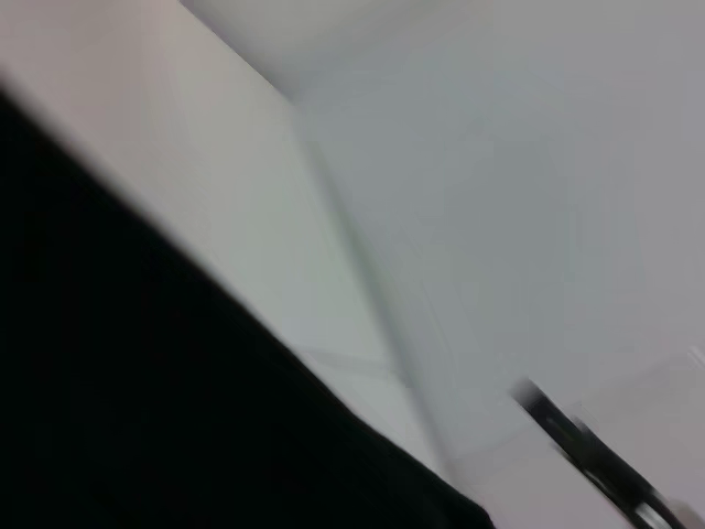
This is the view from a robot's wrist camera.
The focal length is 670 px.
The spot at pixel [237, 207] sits 783 mm from the camera.
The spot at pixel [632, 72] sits 915 mm from the camera.
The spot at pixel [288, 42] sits 1153 mm from the camera.
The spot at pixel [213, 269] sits 648 mm from the camera.
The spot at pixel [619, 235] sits 874 mm from the camera.
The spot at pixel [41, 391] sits 385 mm from the camera.
